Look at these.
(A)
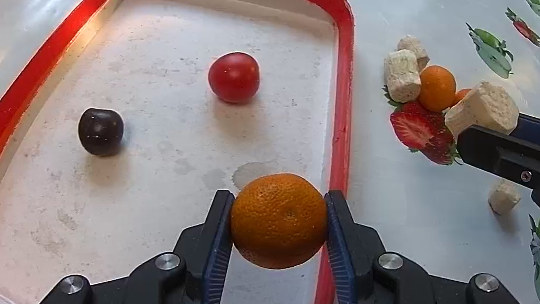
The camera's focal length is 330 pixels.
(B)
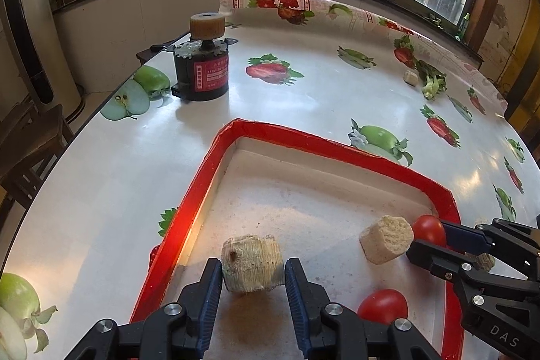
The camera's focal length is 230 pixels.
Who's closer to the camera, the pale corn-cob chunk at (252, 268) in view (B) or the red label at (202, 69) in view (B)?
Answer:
The pale corn-cob chunk.
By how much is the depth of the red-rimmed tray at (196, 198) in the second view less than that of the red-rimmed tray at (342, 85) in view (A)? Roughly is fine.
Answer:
3 inches.
